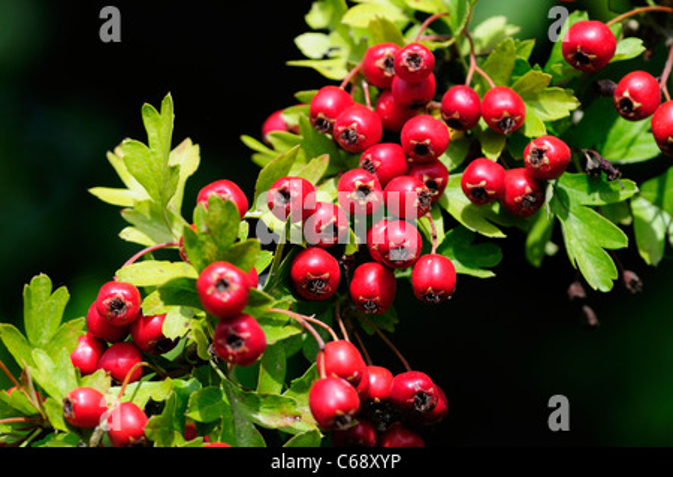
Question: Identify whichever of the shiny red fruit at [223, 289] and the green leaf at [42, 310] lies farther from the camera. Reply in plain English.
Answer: Of the shiny red fruit at [223, 289] and the green leaf at [42, 310], the one farther from the camera is the green leaf.

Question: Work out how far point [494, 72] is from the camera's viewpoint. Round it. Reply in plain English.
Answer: The estimated depth of point [494, 72] from the camera is 25 cm.

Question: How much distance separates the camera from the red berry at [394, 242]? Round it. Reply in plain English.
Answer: Relative to the camera, the red berry at [394, 242] sits at a depth of 23 cm.

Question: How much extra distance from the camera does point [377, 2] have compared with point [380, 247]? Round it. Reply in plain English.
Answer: With point [380, 247] set to zero depth, point [377, 2] sits at 4 cm.

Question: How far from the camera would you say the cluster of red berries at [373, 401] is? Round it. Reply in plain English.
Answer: In this image, the depth of the cluster of red berries at [373, 401] is roughly 23 cm.

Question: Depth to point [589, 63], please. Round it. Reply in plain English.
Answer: The depth at point [589, 63] is 24 cm.

